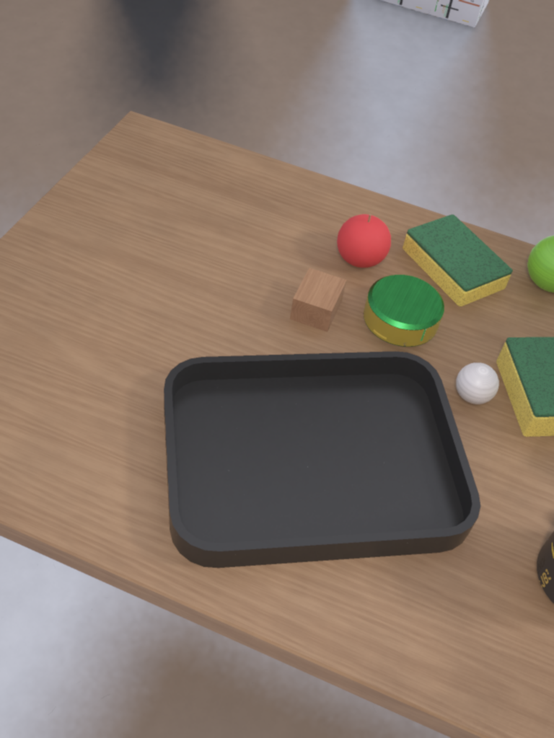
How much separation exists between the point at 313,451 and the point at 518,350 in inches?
9.70

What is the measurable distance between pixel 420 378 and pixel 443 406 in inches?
2.13

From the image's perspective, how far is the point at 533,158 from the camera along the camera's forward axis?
2.433 meters

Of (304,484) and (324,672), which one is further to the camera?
(304,484)

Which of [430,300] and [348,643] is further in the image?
[430,300]

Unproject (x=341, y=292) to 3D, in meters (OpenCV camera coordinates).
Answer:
(0.071, -0.084, 0.900)

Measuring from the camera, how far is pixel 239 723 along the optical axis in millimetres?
1310

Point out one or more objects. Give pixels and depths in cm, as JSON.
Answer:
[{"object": "can", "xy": [403, 310], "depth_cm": 88.0}, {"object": "ball", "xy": [477, 383], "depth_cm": 82.0}]

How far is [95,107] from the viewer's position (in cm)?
237.2

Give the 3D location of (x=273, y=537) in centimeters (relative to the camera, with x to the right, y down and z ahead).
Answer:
(-0.4, 14.9, 72.4)

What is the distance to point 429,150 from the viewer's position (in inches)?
94.69

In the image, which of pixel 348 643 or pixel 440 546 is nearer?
pixel 348 643

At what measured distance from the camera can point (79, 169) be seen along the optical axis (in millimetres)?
1035

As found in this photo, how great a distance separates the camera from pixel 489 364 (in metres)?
0.889

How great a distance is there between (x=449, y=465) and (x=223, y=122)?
5.977 feet

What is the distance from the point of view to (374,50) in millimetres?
2751

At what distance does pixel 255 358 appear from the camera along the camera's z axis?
82.0cm

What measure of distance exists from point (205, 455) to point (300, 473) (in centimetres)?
9.1
